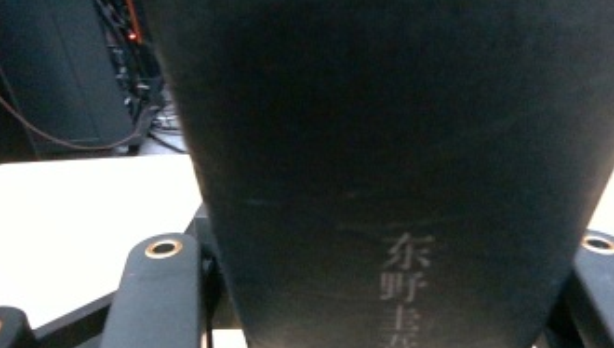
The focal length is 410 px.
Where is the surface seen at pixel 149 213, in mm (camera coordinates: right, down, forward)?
(-118, 30, 311)

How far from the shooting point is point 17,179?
0.351 m

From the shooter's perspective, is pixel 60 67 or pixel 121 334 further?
pixel 60 67

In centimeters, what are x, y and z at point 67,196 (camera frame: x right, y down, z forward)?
(-18.9, 1.8, 33.0)

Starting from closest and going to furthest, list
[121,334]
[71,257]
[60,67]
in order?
1. [121,334]
2. [71,257]
3. [60,67]

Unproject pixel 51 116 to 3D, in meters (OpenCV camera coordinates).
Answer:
(-0.803, -0.181, 1.323)

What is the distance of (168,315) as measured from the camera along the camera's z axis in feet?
0.199

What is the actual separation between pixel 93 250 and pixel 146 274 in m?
0.243

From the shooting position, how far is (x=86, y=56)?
1300 millimetres

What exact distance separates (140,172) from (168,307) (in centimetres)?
31.9

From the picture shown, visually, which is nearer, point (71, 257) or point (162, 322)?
point (162, 322)

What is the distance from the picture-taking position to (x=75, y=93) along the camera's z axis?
1.330 m

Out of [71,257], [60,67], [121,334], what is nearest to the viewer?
[121,334]

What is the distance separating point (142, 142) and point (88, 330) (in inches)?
62.85

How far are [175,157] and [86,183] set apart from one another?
0.074 metres

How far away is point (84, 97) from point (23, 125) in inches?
7.51

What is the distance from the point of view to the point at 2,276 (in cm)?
26.3

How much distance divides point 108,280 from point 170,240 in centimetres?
21.0

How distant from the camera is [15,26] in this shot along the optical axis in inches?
46.45

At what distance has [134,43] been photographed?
1.709 m

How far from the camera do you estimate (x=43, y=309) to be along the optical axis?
0.790ft

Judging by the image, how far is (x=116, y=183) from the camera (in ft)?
1.127
